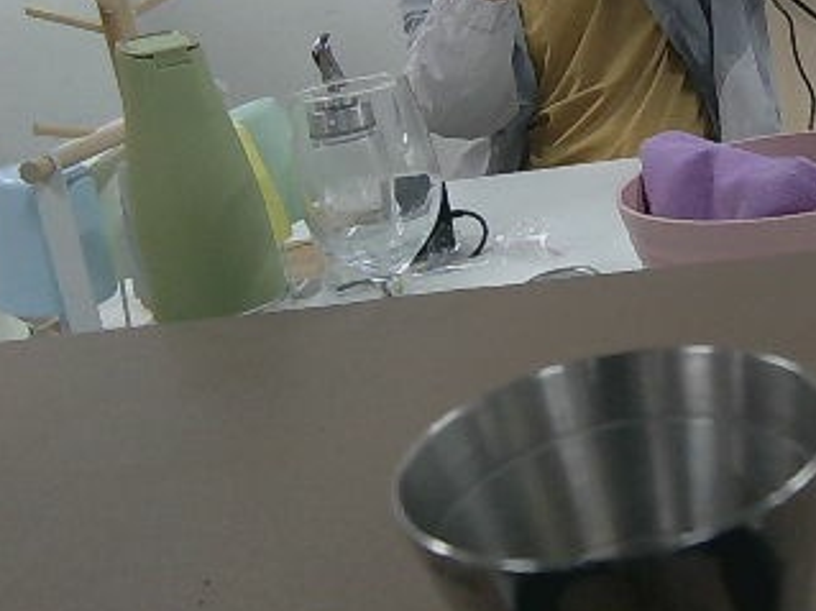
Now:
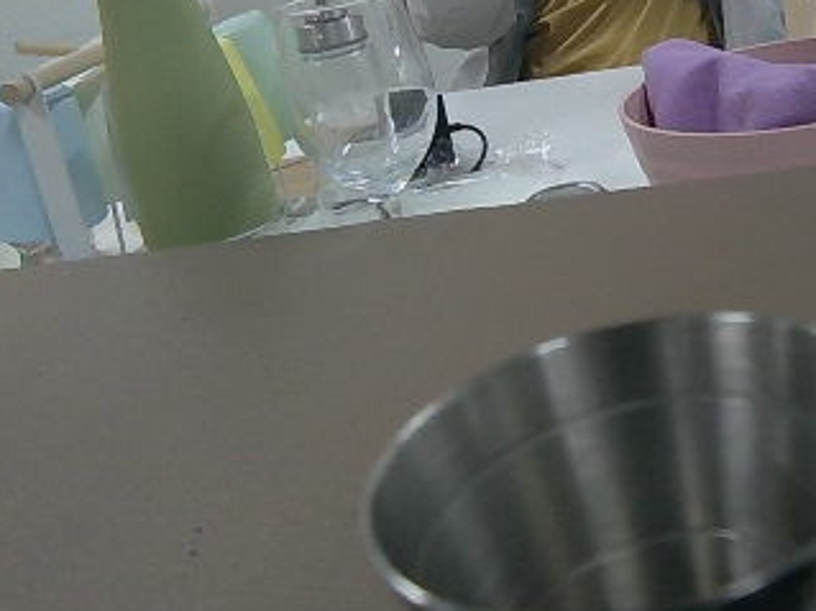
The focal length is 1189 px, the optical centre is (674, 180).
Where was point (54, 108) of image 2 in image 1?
[72, 187]
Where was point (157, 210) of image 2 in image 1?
[167, 287]
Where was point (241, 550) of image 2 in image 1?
[247, 601]
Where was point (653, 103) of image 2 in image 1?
[649, 192]
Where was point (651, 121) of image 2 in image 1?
[646, 208]
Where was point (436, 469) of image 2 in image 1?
[455, 465]
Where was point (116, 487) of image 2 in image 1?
[127, 542]
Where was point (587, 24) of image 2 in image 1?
[586, 115]
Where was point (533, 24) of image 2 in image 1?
[534, 115]
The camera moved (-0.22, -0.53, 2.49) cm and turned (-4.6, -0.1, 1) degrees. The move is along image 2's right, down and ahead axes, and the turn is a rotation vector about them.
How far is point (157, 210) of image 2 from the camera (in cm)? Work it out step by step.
Same point in image 1: (167, 287)
Lens distortion: small
Corrected for the turn = (167, 287) rotated by (4.6, 0.1, -1) degrees = (173, 200)
Parallax in x = 173 - 157 = 16 px
Pixels from centre = 173 - 674 = -501 px
Depth = (focal length × move right - pixels from centre × move ahead) / parallax = (1189 × (-0.22) - (-501) × 2.49) / 16 = (-261.58 - (-1247.49)) / 16 = 985.91 / 16 = 61.6 cm
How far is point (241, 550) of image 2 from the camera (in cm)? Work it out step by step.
Same point in image 1: (247, 601)
Lens distortion: small
Corrected for the turn = (247, 601) rotated by (4.6, 0.1, -1) degrees = (266, 503)
Parallax in y = 503 - 550 = -47 px
Pixels from centre = 503 - 180 = 323 px
Depth = (focal length × move down - pixels from centre × move ahead) / parallax = (1189 × (-0.53) - 323 × 2.49) / (-47) = (-630.17 - 804.27) / (-47) = -1434.44 / (-47) = 30.5 cm
